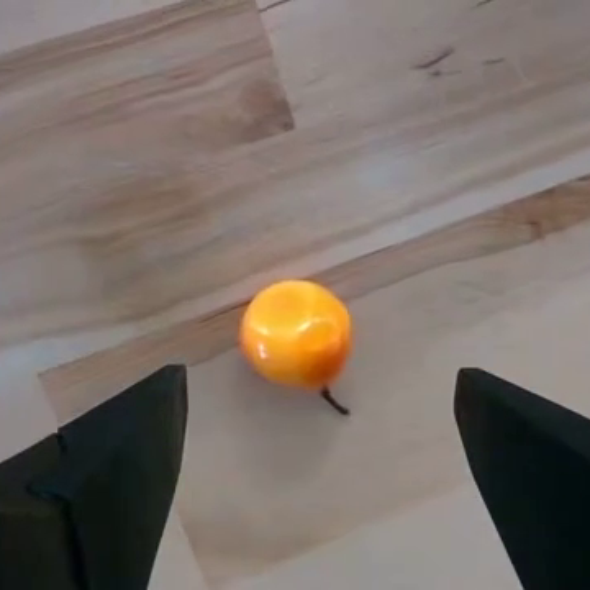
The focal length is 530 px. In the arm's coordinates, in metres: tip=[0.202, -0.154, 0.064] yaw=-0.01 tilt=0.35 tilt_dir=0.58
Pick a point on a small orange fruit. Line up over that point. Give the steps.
Small orange fruit: at (294, 336)
Spot straight below the gripper: (270, 349)
Gap right in the picture ~ 0.006 m
Gap up in the picture ~ 0.003 m
Picture right, in the arm's axes = (cos(yaw), sin(yaw)) = (cos(-0.01), sin(-0.01)) = (1.000, -0.010)
Picture up, in the arm's axes = (-sin(yaw), cos(yaw)) = (0.010, 1.000)
Move = gap right * picture right + gap up * picture up = 0.006 * (1.000, -0.010) + 0.003 * (0.010, 1.000) = (0.006, 0.003) m
New position = tip + move = (0.202, -0.154) + (0.006, 0.003) = (0.208, -0.151) m
Distance to move = sqrt(0.006**2 + 0.003**2) = 0.007 m
Already lined up (within 0.02 m)? 0.007 < 0.02, so yes
